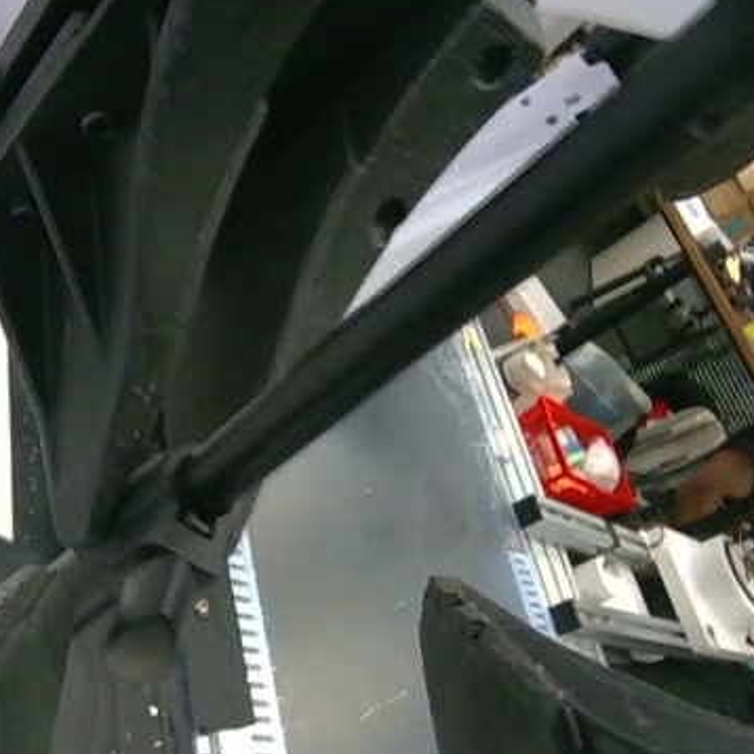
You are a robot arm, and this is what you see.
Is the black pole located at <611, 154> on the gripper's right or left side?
I'd say right.
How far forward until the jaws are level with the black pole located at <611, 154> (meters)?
Something like 0.005 m.
